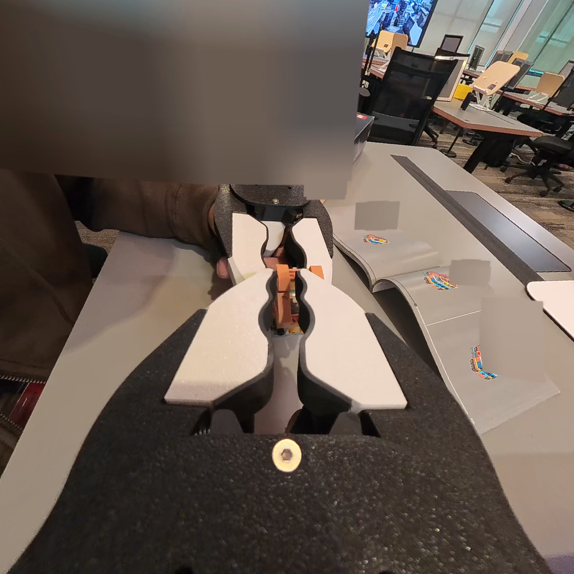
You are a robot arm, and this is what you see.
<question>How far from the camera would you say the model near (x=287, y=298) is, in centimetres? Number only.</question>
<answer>15</answer>
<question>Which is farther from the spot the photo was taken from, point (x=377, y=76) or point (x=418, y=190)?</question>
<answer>point (x=377, y=76)</answer>
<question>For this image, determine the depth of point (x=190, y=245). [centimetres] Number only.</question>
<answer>32</answer>
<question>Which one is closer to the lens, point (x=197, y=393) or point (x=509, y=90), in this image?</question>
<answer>point (x=197, y=393)</answer>
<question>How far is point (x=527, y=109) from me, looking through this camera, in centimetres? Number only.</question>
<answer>372</answer>
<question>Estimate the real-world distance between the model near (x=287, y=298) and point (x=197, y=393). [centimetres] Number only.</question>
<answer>9</answer>
